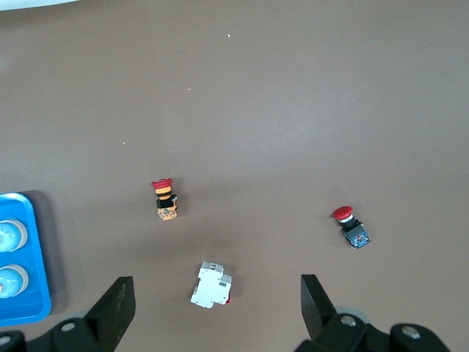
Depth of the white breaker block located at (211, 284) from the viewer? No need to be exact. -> 548mm
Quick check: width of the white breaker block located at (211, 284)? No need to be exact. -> 63mm
